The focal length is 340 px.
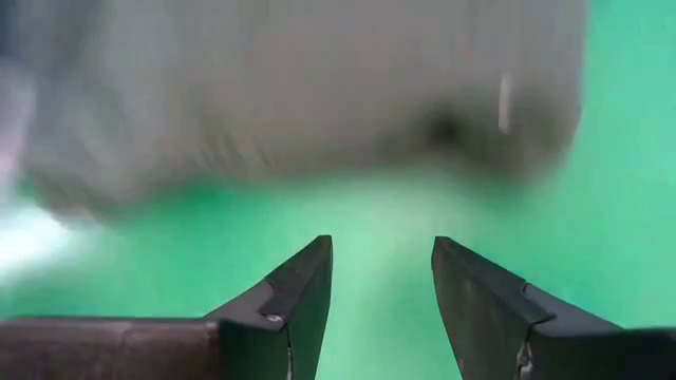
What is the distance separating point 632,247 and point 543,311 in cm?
10.4

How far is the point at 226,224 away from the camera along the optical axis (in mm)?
195

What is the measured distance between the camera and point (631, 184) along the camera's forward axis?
0.440 feet

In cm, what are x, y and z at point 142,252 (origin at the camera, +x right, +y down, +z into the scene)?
(-12.3, 3.7, 21.0)

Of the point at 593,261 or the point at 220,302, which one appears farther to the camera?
the point at 220,302

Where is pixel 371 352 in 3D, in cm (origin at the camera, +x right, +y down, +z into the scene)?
(1.4, 7.3, 15.7)

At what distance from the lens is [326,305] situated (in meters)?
0.094

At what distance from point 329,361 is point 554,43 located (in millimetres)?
173

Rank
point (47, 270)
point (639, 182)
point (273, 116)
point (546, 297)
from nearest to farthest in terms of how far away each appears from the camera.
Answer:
point (546, 297) → point (639, 182) → point (273, 116) → point (47, 270)

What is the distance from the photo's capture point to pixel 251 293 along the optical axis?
6.8cm

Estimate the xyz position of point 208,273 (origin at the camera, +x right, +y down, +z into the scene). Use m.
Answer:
(-0.074, 0.045, 0.192)

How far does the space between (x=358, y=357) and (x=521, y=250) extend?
8.7cm

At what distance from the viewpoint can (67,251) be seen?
0.758ft

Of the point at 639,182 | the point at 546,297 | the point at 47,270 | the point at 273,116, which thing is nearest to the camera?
the point at 546,297

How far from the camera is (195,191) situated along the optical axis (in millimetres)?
204

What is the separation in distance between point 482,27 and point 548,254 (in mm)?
102

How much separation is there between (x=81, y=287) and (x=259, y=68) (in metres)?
0.183

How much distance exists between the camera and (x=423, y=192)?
0.161 meters

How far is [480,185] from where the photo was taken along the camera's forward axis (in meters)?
0.152

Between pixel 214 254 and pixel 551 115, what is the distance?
7.05 inches

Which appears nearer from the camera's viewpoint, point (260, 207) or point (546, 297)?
point (546, 297)

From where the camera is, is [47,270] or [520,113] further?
[47,270]

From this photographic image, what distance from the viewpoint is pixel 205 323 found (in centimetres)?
3.6
